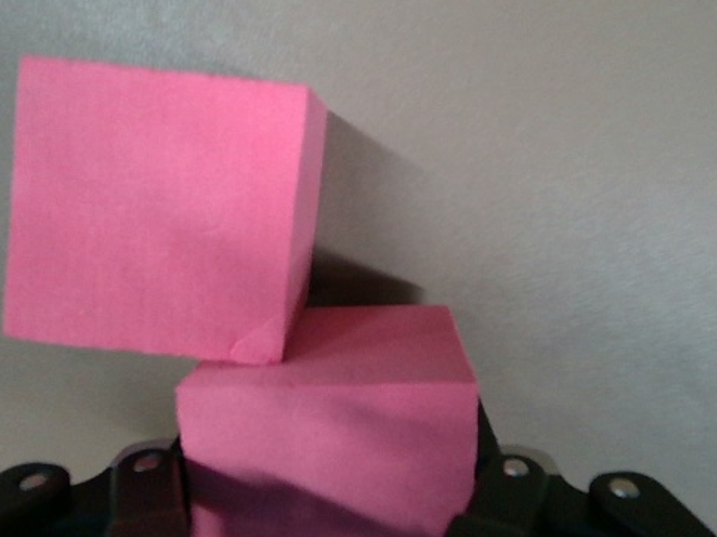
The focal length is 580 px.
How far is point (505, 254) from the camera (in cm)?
18.2
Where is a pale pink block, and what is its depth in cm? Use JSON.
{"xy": [164, 195], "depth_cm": 11.8}
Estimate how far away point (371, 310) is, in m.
0.159
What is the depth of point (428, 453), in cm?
11.6
